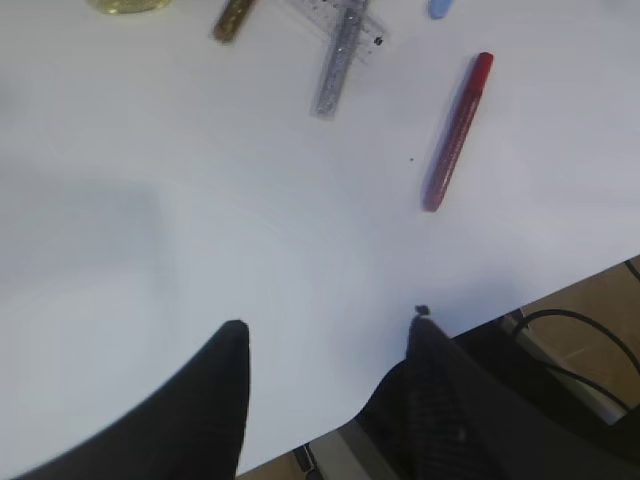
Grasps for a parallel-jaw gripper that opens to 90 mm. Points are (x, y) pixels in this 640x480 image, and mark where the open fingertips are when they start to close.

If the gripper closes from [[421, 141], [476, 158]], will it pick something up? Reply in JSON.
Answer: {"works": true}

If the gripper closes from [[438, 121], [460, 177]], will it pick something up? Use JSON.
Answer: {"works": false, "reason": "slips"}

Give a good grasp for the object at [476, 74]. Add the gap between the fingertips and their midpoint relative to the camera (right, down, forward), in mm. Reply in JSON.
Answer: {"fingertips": [[434, 123], [475, 142]], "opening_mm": 36, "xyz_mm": [104, -70, 380]}

